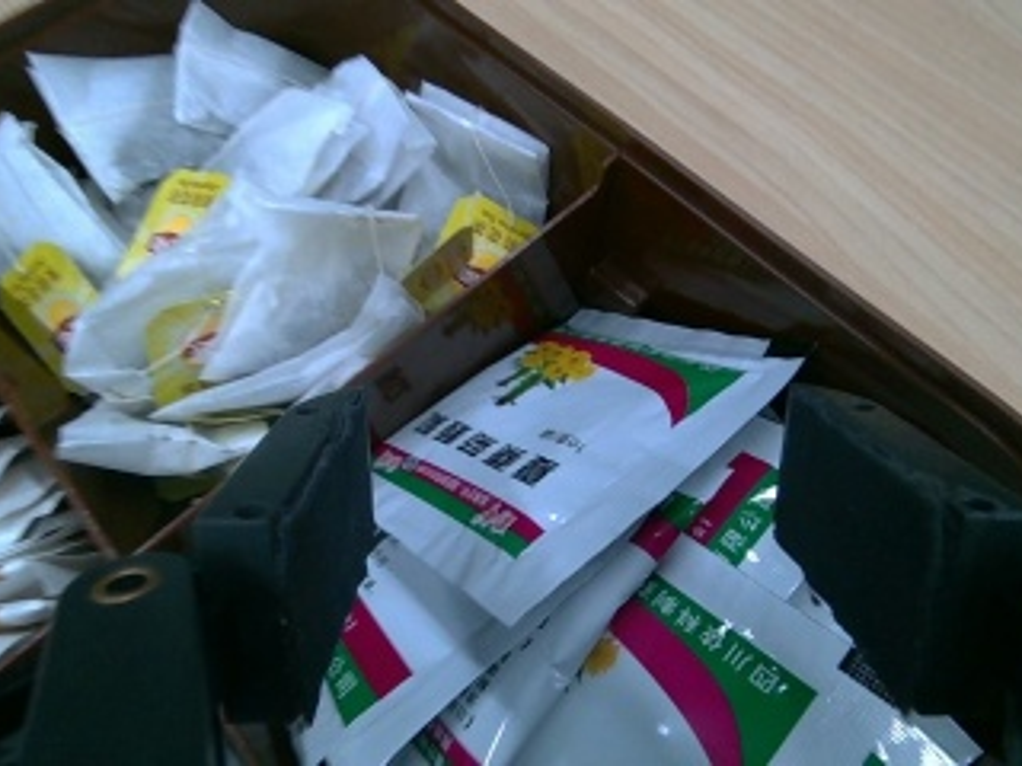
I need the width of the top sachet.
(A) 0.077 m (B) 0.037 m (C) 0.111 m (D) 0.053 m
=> (A) 0.077 m
